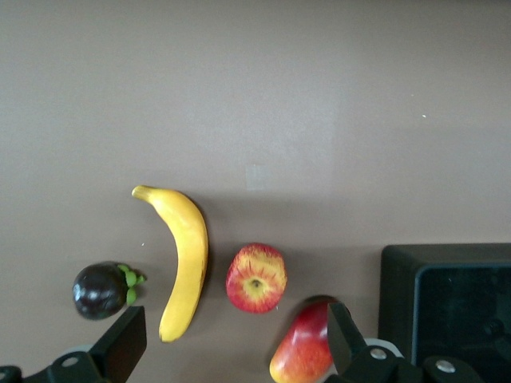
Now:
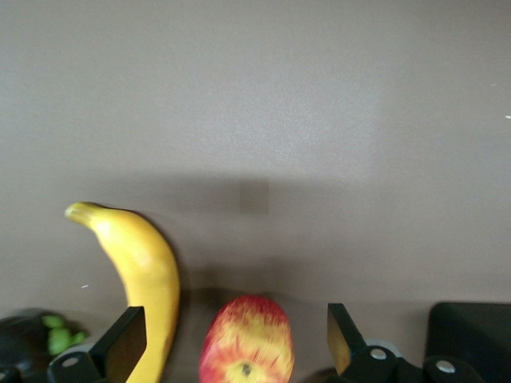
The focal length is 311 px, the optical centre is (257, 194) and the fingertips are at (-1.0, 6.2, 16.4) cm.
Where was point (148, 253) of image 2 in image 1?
[188, 215]
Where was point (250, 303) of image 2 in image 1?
[257, 246]
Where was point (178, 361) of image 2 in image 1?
[209, 294]
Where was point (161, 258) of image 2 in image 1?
[197, 219]
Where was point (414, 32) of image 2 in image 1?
[357, 62]
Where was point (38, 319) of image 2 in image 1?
[115, 265]
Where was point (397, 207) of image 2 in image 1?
[353, 181]
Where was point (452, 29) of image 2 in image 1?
[382, 60]
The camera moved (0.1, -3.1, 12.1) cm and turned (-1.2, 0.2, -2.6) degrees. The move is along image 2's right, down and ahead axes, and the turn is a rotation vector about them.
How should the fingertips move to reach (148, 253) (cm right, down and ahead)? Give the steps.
In image 1: (188, 215)
Lens distortion: small
Corrected for the turn = (188, 215) rotated by (1.2, -0.2, 2.6) degrees = (186, 205)
Disparity in y = 205 - 253 = -48 px
Pixels from centre = 205 - 194 = 11 px
Depth = (focal length × move down - pixels from centre × move ahead) / disparity = (311 × (-3.1) - 11 × 12.1) / (-48) = (-964.1 - 133.1) / (-48) = -1097.2 / (-48) = 22.9 cm
Right of the camera ≈ -8.2 cm
Down from the camera ≈ 4.3 cm
Offset = (right, down, depth) - fingertips = (-8.2, 4.3, 22.9) - (-1.0, 6.2, 16.4) = (-7.2, -1.9, 6.5) cm
Between the fingers? no
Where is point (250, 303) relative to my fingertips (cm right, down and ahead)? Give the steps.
In image 1: (257, 246)
Lens distortion: small
Corrected for the turn = (257, 246) rotated by (1.2, -0.2, 2.6) degrees = (254, 239)
Disparity in y = 239 - 303 = -64 px
Pixels from centre = 239 - 194 = 45 px
Depth = (focal length × move down - pixels from centre × move ahead) / disparity = (311 × (-3.1) - 45 × 12.1) / (-64) = (-964.1 - 544.5) / (-64) = -1508.6 / (-64) = 23.6 cm
Right of the camera = (x - centre x) × depth / focal length = (250 - 257) × 23.6 / 311 = -0.5 cm
Down from the camera = (y - centre y) × depth / focal length = (303 - 194) × 23.6 / 311 = 8.3 cm
Offset = (right, down, depth) - fingertips = (-0.5, 8.3, 23.6) - (-1.0, 6.2, 16.4) = (0.5, 2.1, 7.2) cm
Between the fingers? no
